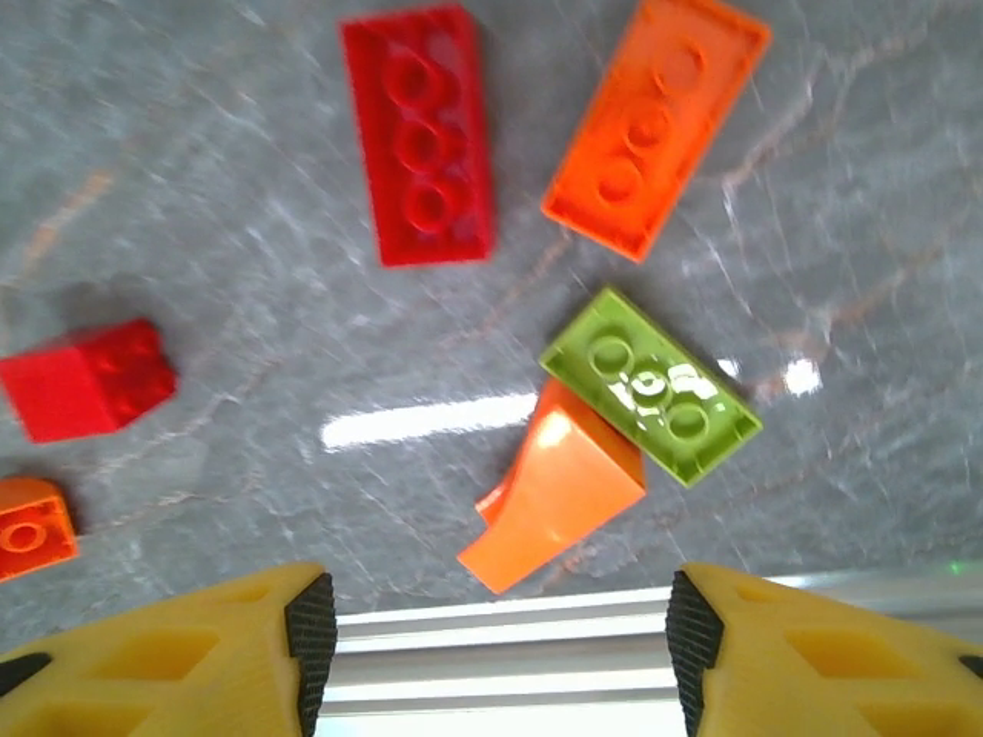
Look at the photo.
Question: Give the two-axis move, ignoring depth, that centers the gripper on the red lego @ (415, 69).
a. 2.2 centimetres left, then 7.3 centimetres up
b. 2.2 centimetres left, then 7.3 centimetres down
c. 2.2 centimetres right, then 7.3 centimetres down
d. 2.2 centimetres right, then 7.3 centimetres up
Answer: a

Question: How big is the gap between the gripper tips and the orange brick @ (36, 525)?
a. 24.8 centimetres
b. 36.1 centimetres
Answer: a

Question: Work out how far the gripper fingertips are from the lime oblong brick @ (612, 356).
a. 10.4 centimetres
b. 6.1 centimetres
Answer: a

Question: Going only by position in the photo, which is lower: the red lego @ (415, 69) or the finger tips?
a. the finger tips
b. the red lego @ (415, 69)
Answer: a

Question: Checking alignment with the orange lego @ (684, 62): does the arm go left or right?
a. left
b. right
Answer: b

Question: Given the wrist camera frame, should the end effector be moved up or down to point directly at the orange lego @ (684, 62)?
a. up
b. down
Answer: a

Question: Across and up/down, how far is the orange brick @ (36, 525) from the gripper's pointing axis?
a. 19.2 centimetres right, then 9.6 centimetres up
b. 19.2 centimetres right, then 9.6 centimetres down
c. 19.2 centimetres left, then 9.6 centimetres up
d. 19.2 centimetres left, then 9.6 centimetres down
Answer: d

